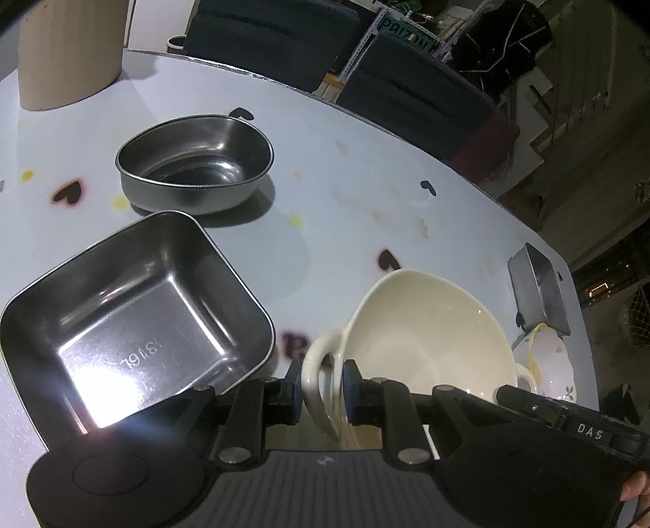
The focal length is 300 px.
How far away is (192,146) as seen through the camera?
0.687 feet

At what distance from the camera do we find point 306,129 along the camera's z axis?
31.7cm

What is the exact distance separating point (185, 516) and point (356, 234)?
0.26 metres

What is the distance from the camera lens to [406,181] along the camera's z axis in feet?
1.18

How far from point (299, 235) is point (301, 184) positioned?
0.06 metres

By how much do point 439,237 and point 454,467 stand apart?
32.6 cm

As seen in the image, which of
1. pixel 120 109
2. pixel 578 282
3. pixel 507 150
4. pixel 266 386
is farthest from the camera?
pixel 578 282

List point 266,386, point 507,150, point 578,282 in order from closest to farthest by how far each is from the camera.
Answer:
point 266,386, point 507,150, point 578,282

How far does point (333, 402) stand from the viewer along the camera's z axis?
14.5cm

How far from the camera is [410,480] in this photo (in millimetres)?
51

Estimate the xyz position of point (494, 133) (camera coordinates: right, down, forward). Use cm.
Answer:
(105.2, -102.6, 146.7)

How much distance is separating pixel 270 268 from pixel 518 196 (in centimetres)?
283.8

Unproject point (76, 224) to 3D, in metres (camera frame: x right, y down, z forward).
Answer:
(-0.184, -0.055, 0.164)

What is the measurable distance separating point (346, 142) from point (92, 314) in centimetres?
32.7

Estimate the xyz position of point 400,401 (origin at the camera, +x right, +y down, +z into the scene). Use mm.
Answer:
(23, 32, 89)

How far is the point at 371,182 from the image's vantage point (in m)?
0.33

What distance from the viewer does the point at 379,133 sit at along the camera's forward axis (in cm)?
38.8

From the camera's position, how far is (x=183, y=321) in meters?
0.18

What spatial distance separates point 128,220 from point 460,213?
0.40m

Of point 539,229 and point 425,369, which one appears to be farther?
point 539,229

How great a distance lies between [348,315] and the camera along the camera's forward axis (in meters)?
0.24

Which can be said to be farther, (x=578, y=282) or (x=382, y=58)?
(x=578, y=282)
